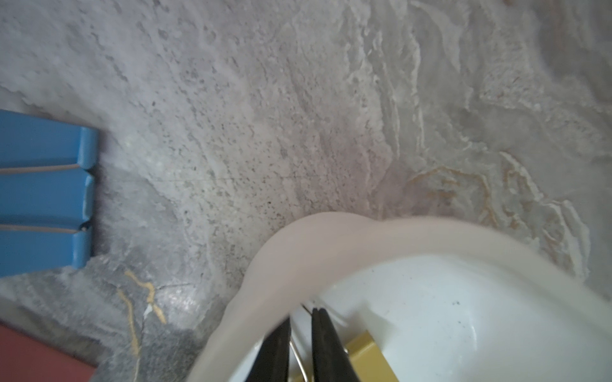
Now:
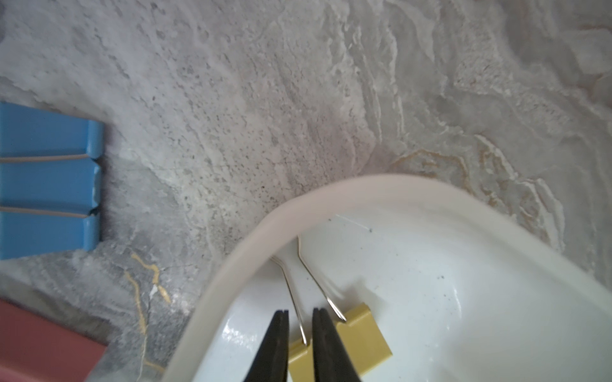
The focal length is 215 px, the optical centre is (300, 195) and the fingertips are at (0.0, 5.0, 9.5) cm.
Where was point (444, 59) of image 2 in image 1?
[470, 69]
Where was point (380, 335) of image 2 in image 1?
[386, 364]
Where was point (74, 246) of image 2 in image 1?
[63, 263]
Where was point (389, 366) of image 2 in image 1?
out of view
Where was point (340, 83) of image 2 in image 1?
[357, 92]
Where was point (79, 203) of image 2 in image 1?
[70, 217]
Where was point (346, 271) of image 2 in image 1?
[350, 295]
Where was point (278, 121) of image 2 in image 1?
[288, 131]
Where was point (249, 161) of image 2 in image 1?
[255, 174]
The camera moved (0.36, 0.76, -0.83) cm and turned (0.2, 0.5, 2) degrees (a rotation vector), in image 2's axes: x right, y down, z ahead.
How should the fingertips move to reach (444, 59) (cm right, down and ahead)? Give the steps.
In image 1: (470, 69)
Lens distortion: small
Without the rotation = (470, 69) rotated by (-0.2, -0.5, -2) degrees = (462, 65)
Disparity in x = 462 − 444 = 18 px
Pixels from centre = 462 − 300 = 162 px
Depth = (focal length × move right − pixels from centre × move ahead) ÷ disparity = (215 × 0.36 − 162 × (-0.83)) ÷ 18 = (77.4 − (-134.46)) ÷ 18 = 211.86 ÷ 18 = 11.8 cm
Right of the camera ≈ 8.0 cm
Down from the camera ≈ -7.1 cm
Offset = (right, down, depth) − fingertips = (8.0, -7.1, 11.8) − (0.0, 5.0, 9.5) = (8.0, -12.1, 2.3) cm
Between the fingers? no
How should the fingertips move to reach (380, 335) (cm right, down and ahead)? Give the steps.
In image 1: (386, 364)
Lens distortion: small
Without the rotation = (386, 364) rotated by (-0.2, -0.5, -2) degrees = (390, 362)
Disparity in y = 362 − 335 = 27 px
Pixels from centre = 362 − 195 = 167 px
Depth = (focal length × move down − pixels from centre × move ahead) ÷ disparity = (215 × 0.76 − 167 × (-0.83)) ÷ 27 = (163.4 − (-138.61)) ÷ 27 = 302.01 ÷ 27 = 11.2 cm
Right of the camera ≈ 4.2 cm
Down from the camera ≈ 6.8 cm
Offset = (right, down, depth) − fingertips = (4.2, 6.8, 11.2) − (0.0, 5.0, 9.5) = (4.2, 1.8, 1.7) cm
Between the fingers? no
